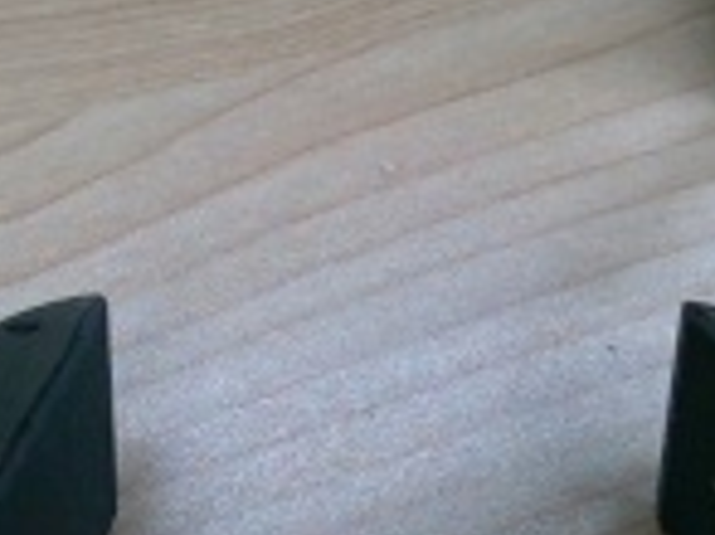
From the lens, pixel 707,449 is about 87 mm away.
Of pixel 688,517 and pixel 153,167, the one sitting further away is pixel 153,167.
The real-world distance between pixel 668,362 and pixel 153,167 is approximately 65 mm.
The z-distance from the camera to pixel 362,128 is 135 mm.
Relative to pixel 313,372, pixel 167,60 is further back by 23 mm.
